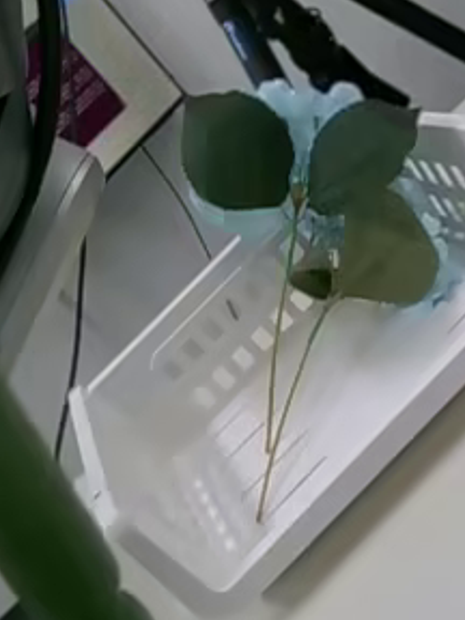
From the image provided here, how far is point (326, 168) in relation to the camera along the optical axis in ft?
2.019

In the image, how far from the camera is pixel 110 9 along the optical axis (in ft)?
6.546

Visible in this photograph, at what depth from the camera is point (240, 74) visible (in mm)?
2185

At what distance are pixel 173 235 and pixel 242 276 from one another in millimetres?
1479

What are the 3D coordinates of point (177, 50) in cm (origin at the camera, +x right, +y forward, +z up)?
(-13.7, 212.6, 65.6)

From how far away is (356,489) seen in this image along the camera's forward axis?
54.0 centimetres

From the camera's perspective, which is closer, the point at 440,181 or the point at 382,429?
the point at 382,429

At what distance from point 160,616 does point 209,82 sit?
68.48 inches

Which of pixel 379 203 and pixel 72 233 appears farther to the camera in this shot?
pixel 379 203

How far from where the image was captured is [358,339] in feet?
2.282

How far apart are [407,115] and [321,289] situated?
0.726ft

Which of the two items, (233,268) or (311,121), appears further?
(233,268)

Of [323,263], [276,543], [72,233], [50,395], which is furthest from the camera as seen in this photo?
[50,395]

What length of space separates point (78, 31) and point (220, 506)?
1558 mm

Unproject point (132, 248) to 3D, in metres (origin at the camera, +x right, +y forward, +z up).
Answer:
(-0.257, 2.197, 0.160)

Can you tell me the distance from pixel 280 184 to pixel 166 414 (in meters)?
0.241

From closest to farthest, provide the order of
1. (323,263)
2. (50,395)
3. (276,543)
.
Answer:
(276,543)
(323,263)
(50,395)

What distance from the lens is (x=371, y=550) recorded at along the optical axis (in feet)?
1.722

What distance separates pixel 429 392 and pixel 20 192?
37.6 cm

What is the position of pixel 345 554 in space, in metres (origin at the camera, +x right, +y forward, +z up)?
(0.072, 0.538, -0.155)

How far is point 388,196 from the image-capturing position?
617 millimetres

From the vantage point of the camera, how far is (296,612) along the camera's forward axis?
53.4 centimetres

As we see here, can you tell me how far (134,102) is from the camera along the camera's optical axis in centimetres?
202.4
